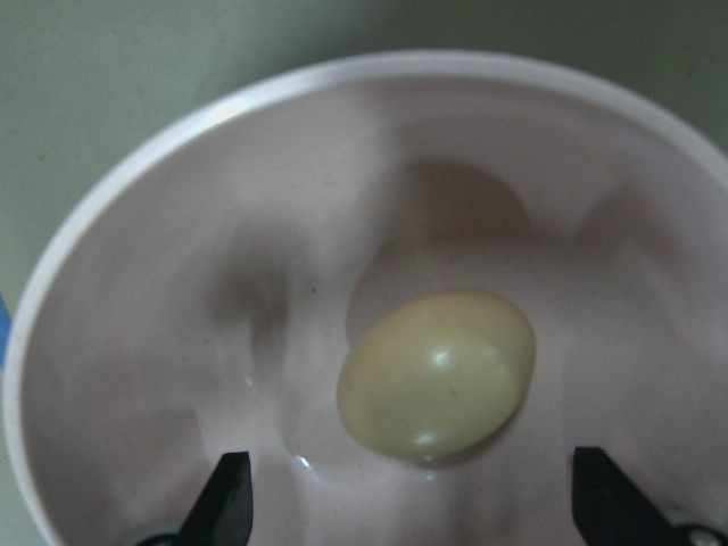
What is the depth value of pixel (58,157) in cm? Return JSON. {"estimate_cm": 14.6}
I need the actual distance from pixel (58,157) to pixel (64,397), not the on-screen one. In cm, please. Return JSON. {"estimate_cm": 7.3}
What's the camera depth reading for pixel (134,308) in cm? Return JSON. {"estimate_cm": 12.0}
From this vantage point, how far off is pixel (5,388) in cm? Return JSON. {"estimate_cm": 9.6}
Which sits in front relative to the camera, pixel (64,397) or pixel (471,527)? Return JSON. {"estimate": "pixel (64,397)"}
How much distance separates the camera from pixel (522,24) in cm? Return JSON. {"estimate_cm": 13.7}
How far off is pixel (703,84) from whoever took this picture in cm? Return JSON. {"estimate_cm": 14.5}
